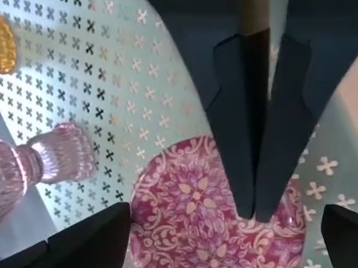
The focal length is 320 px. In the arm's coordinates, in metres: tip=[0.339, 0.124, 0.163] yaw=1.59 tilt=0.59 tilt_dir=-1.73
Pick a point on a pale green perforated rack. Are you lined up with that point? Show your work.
Pale green perforated rack: pixel (95, 71)
Going straight down, the gripper lands at: (224, 216)
Gap right in the image ≈ -0.108 m
Gap up in the image ≈ 0.052 m
Image right, in the arm's axes = (cos(yaw), sin(yaw)) = (cos(1.59), sin(1.59)) = (-0.019, 1.000)
Image up, in the arm's axes = (-sin(yaw), cos(yaw)) = (-1.000, -0.019)
Move = gap right × image right + gap up × image up = -0.108 × (-0.019, 1.000) + 0.052 × (-1.000, -0.019) = (-0.050, -0.109) m
New position = tip + move = (0.339, 0.124) + (-0.050, -0.109) = (0.289, 0.015) m
Distance to move = √((-0.050)² + (-0.109)²) = 0.120 m
Lined up (within 0.02 m)? 0.120 ≥ 0.02, so no
